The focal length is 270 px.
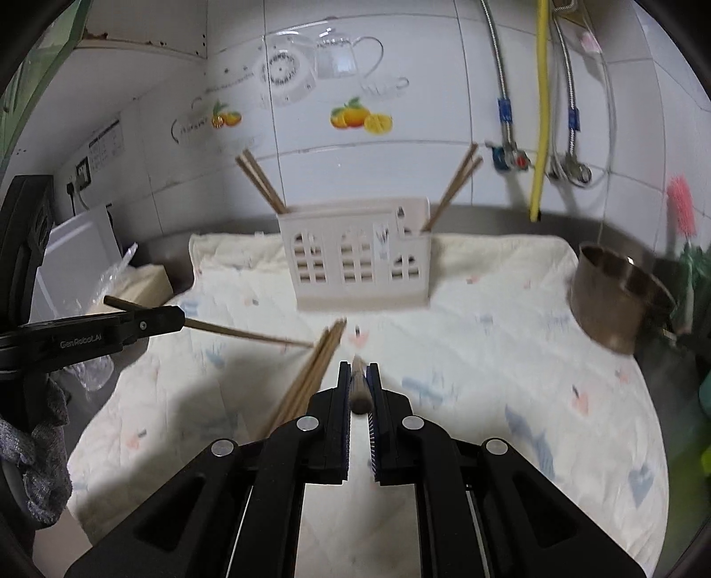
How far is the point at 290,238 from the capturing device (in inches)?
13.31

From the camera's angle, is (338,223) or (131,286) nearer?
(338,223)

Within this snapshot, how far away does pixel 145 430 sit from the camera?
0.707ft

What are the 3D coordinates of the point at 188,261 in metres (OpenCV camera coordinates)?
(-0.364, -0.089, 0.516)

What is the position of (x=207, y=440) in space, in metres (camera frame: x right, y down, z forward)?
(-0.145, 0.136, 0.216)

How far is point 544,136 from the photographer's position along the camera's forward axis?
12.36 inches

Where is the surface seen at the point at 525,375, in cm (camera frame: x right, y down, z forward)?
(18.5, 7.9, 24.9)

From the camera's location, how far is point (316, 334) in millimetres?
349

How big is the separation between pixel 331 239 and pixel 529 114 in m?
0.411

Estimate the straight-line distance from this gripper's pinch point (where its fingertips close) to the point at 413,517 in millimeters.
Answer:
130

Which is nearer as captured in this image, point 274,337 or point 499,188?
point 274,337

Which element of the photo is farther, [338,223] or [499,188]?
[499,188]

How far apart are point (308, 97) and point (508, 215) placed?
395 mm

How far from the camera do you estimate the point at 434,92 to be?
13.03 inches

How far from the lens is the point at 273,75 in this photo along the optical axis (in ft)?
1.091

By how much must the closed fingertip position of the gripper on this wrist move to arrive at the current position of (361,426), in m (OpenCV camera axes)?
(0.005, 0.075, 0.100)

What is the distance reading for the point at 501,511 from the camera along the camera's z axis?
3.9cm

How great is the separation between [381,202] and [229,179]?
11.96 inches

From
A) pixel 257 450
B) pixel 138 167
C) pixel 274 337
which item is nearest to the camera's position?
pixel 257 450

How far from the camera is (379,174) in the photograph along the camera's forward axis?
0.423 m

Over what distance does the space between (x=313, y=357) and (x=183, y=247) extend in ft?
1.364

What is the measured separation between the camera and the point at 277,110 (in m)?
0.371

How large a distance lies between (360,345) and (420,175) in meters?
0.298

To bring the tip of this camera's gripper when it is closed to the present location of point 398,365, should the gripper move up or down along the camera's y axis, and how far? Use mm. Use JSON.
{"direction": "down", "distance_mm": 32}

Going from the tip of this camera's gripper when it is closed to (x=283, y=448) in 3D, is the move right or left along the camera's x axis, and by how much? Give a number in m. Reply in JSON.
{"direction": "left", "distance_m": 0.019}

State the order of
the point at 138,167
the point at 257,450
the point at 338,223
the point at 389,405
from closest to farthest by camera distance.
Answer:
the point at 257,450
the point at 389,405
the point at 338,223
the point at 138,167

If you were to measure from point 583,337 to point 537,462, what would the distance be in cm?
21.3
